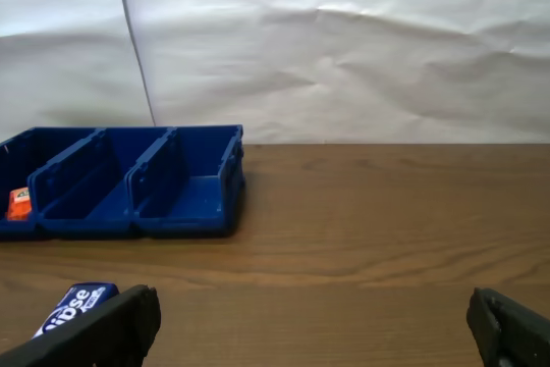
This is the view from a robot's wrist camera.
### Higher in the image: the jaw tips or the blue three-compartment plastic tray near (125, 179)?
The blue three-compartment plastic tray near (125, 179) is higher in the image.

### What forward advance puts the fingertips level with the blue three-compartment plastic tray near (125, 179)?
Around 23.3 centimetres to go.

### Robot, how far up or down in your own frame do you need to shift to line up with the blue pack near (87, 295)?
13.9 centimetres down in the tool frame.

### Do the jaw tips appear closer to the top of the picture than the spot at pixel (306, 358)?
Yes.

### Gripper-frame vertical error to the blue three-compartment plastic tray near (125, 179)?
Go 8.5 centimetres down.

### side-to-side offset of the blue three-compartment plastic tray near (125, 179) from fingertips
Close to 20.5 centimetres left.

